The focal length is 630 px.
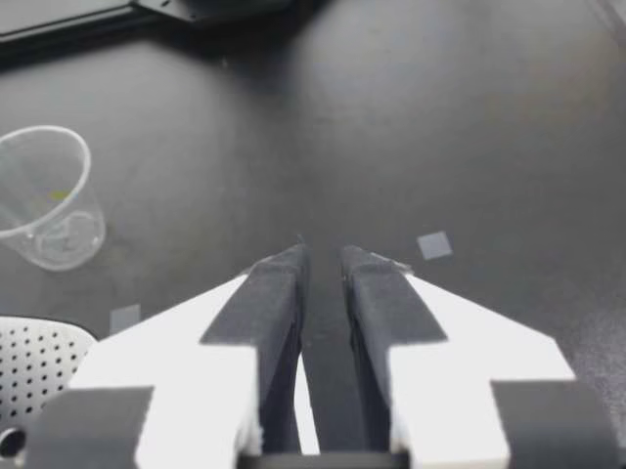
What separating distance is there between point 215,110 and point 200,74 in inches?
1.90

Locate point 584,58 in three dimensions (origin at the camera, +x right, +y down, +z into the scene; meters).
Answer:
(0.197, -0.136, 0.487)

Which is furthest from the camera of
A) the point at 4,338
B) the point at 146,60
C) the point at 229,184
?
the point at 146,60

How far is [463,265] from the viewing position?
39.8 cm

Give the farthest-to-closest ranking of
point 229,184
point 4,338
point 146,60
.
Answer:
point 146,60
point 229,184
point 4,338

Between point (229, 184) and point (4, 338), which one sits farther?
point (229, 184)

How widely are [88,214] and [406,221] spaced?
0.213 meters

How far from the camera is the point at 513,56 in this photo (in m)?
0.497

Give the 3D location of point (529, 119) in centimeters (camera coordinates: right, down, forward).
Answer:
(14.5, -8.2, 45.9)

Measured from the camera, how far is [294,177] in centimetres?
45.4

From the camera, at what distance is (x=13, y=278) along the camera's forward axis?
1.419 feet

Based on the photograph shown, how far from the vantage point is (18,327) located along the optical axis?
38.1 cm

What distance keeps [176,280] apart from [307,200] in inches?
4.14

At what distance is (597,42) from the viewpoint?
1.623 feet

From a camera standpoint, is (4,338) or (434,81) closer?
(4,338)

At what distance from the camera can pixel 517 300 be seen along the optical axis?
0.380 m

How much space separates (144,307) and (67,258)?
7.0 cm

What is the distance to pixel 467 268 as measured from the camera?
39.6 centimetres

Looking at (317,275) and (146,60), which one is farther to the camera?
(146,60)

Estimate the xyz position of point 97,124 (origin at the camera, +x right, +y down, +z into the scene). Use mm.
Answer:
(-192, -87, 509)

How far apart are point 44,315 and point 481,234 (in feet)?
0.962

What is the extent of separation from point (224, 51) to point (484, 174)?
0.254 metres

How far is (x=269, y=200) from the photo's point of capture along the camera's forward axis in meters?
0.444
